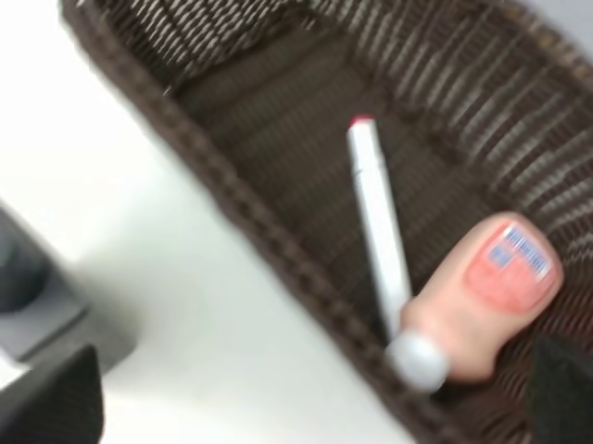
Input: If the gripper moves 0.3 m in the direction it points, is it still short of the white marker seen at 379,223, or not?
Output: No
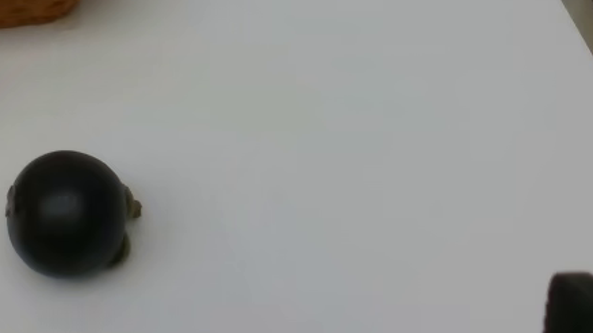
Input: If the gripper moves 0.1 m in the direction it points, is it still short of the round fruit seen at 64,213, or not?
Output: Yes
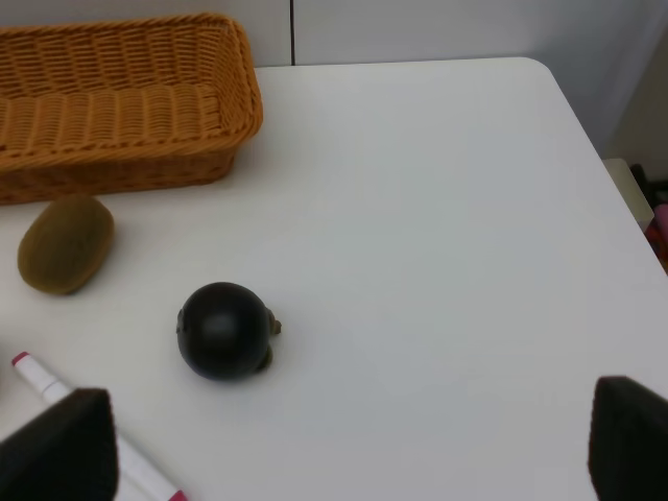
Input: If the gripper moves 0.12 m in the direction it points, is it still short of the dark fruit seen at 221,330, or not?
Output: Yes
